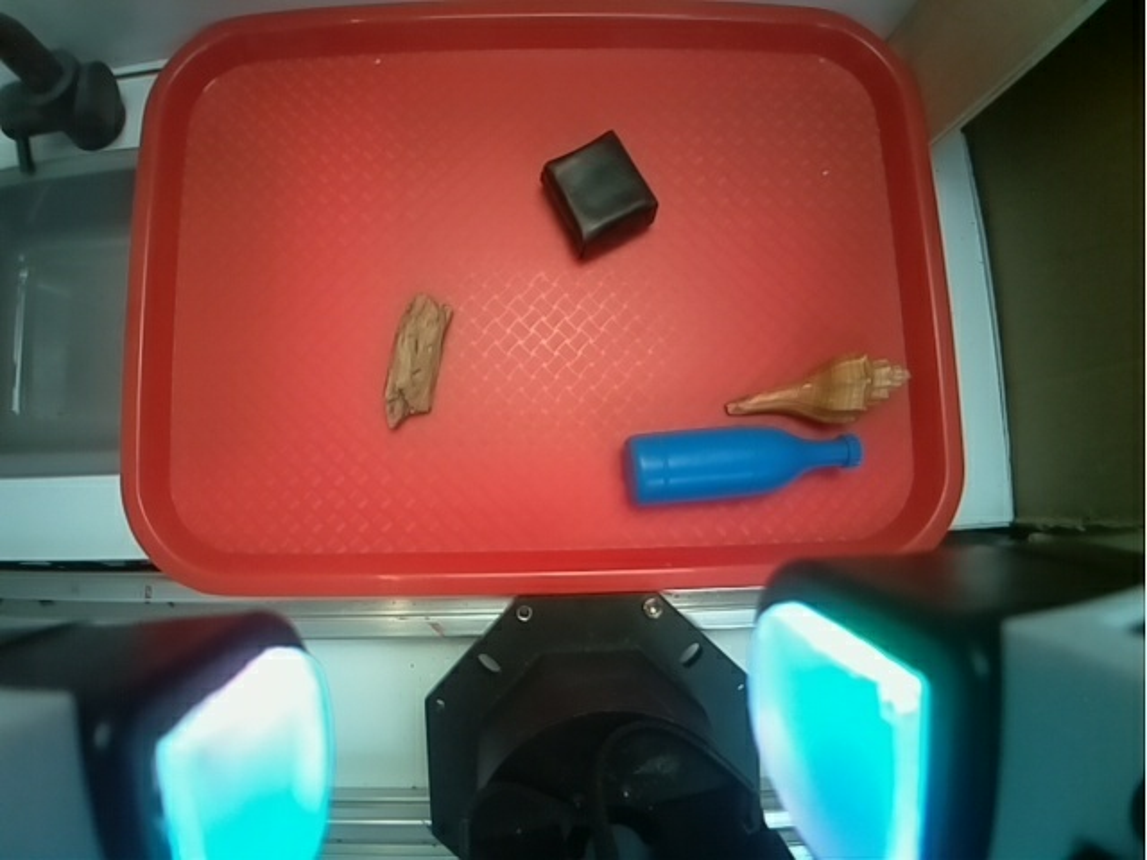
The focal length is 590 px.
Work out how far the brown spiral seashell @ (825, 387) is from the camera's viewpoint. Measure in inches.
10.9 inches, roughly.
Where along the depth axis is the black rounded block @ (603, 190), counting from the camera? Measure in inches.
10.8 inches or so.
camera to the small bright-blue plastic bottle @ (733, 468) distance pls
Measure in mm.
266 millimeters from the camera.
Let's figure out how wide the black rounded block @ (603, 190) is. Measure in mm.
Best guess: 42 millimeters.
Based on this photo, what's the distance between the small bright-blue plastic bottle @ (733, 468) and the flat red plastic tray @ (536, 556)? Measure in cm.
The distance is about 9.9 centimeters.
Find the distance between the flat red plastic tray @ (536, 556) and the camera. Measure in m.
Approximately 0.280 meters.
